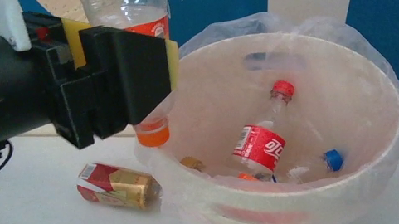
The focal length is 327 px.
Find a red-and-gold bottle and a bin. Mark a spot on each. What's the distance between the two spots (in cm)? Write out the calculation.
Red-and-gold bottle: pixel (117, 186), depth ≈ 57.8 cm
Bin: pixel (304, 196), depth ≈ 25.6 cm
Offset in the image plane ≈ 24.9 cm
Depth offset = 57.8 - 25.6 = 32.2 cm
Distance = sqrt(offset in the image plane^2 + depth offset^2) = sqrt(24.9^2 + 32.2^2) = 40.7 cm
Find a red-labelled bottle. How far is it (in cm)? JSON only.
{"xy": [258, 146], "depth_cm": 41.9}
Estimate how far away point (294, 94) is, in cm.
46.4
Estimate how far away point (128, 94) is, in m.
0.20
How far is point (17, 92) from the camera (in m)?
0.18
